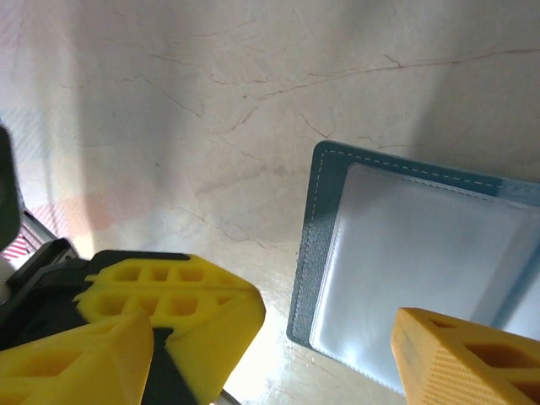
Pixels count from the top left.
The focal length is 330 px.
If I'm looking through this camera, how far away is pixel (536, 211)? Use inches. Round it. Answer: 4 inches
Determine whether pixel (92, 315) is positioned at a distance of less than 2 inches from the camera. Reply YES or NO. Answer: NO
For this image, determine the depth of pixel (492, 331). Use inches. Round it. Answer: 3 inches
